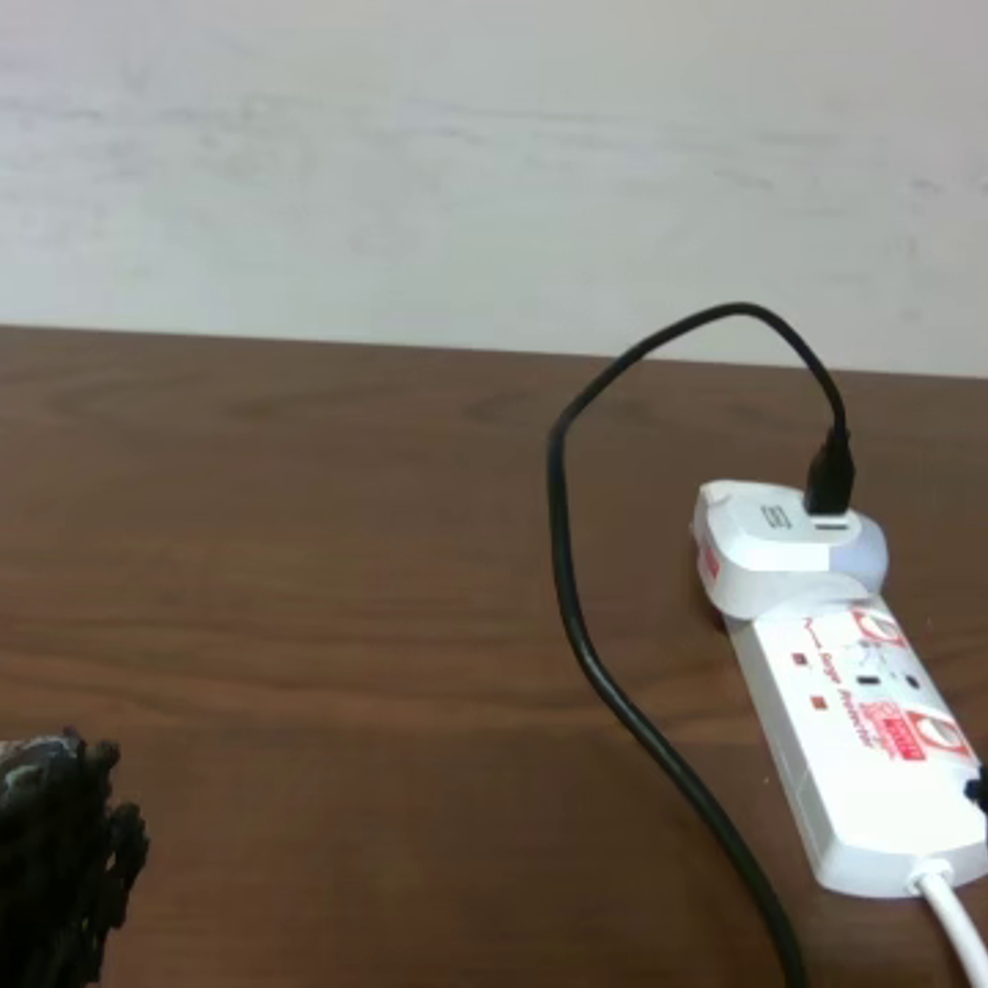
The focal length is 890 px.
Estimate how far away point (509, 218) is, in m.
0.58
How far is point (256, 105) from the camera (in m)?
0.53
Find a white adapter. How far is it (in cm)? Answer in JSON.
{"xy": [871, 745], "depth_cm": 29.6}
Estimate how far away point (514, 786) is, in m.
0.30
